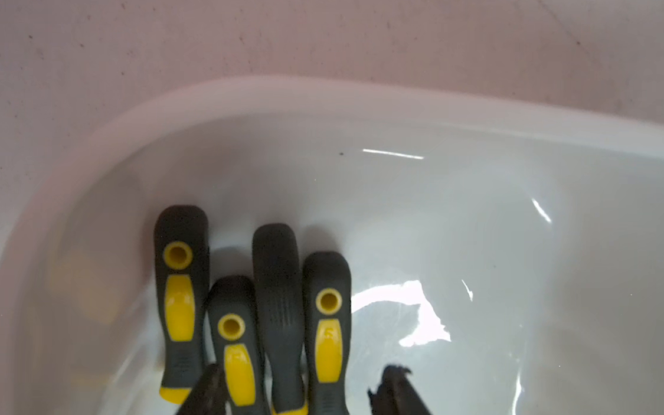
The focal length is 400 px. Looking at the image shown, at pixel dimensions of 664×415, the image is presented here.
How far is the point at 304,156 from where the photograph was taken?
12.9 cm

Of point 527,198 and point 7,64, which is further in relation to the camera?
point 527,198

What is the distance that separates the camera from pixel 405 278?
146 mm

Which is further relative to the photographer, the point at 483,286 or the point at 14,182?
the point at 483,286

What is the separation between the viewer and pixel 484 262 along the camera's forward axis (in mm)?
148

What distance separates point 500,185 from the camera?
0.14 metres

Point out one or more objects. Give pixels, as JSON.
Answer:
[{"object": "white storage box", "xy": [343, 101]}]

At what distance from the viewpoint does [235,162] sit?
4.99 inches

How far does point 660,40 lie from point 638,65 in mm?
10

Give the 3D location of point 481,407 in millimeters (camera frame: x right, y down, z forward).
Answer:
(56, 70, 166)

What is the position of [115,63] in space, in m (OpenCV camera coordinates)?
(-0.068, -0.042, 0.115)

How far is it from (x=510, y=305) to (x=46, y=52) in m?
0.18

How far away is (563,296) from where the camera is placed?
0.490 ft

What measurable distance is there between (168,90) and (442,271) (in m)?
0.11

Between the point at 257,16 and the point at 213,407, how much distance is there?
0.325 ft

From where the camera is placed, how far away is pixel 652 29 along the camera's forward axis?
0.442 feet

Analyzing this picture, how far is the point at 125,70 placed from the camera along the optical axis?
116 mm
